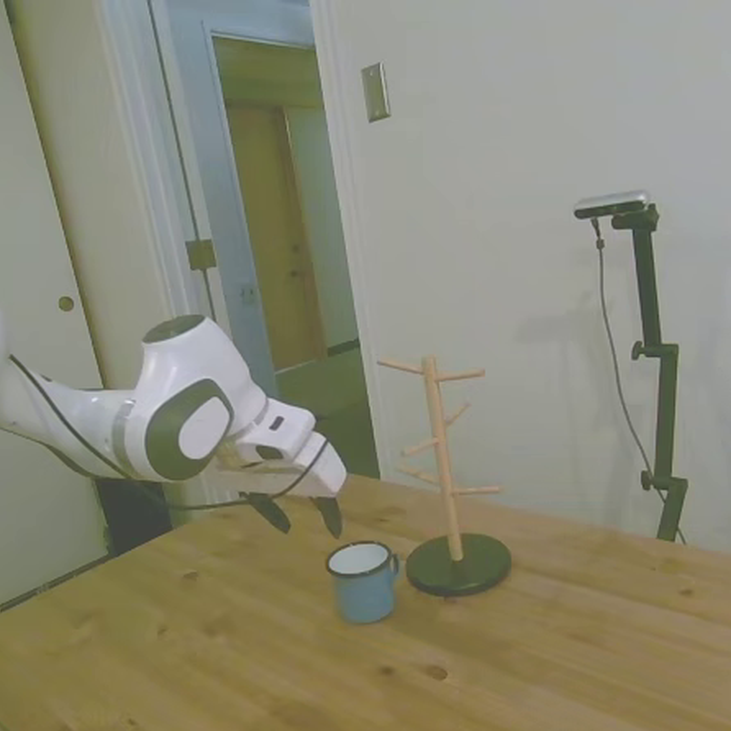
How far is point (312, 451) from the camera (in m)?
0.735
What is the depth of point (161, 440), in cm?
61.3
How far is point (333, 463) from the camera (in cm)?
75.6
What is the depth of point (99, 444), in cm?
64.4
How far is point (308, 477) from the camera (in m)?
0.756
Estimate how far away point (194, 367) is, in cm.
65.8
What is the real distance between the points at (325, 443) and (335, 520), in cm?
13.5
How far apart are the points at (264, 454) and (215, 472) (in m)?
0.138
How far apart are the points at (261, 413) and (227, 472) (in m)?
0.133
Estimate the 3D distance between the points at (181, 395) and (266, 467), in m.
0.178
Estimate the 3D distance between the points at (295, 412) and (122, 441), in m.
0.193
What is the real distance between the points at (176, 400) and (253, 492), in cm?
24.7
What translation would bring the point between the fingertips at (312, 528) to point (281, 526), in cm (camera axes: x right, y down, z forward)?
-4.4, -0.1, 0.6
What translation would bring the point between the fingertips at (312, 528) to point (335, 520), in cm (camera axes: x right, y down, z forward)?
3.6, -1.9, -4.1
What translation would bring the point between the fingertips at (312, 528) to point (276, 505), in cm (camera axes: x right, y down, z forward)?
-4.9, -3.2, -0.3
